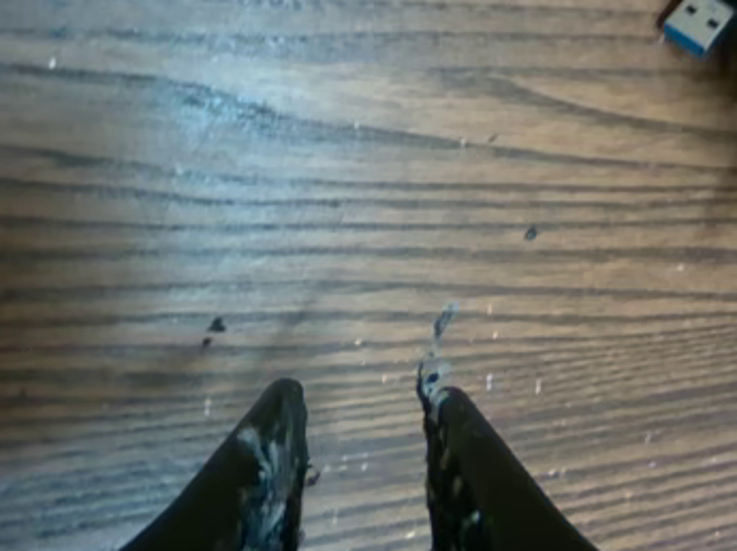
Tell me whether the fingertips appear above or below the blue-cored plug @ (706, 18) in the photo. below
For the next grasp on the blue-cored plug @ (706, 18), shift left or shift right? right
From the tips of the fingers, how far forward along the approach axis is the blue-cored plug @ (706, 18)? 3.7 in
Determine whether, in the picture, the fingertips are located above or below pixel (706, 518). above
